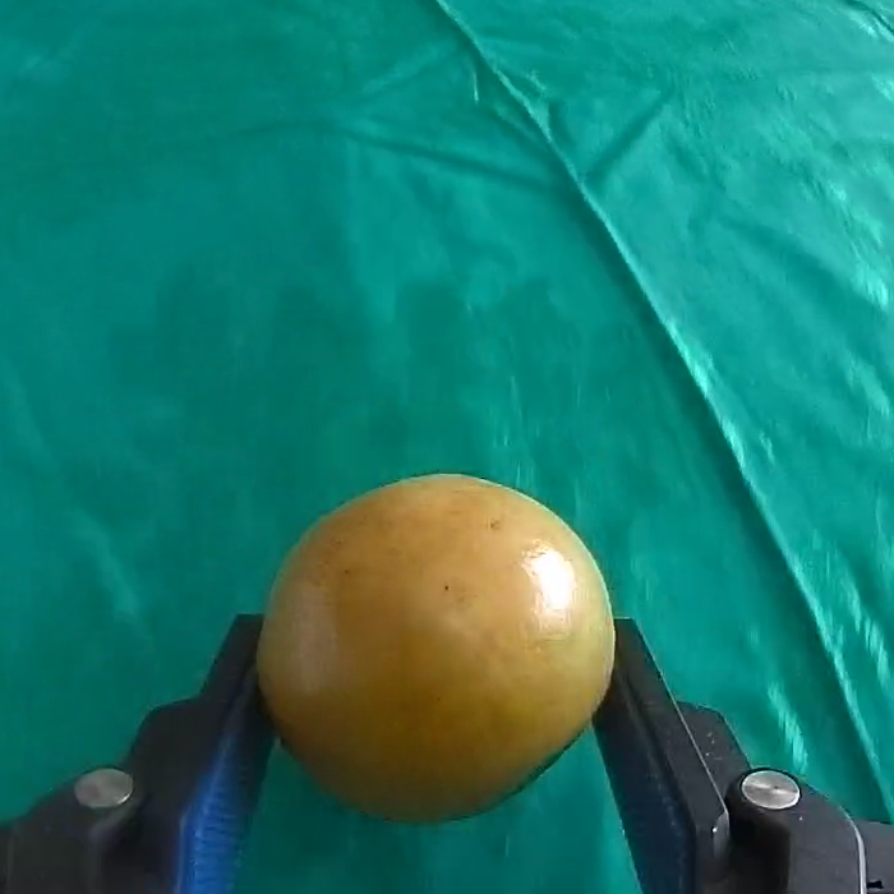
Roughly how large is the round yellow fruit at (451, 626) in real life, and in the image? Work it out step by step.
Actual span ≈ 4.4 cm
Edge pixels: (303, 766), (564, 522)
Span in the image = sqrt((564 - 303)^2 + (766 - 522)^2) = 357 px
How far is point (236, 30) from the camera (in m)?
0.269
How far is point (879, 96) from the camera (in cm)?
27.5
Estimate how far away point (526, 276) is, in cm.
19.9
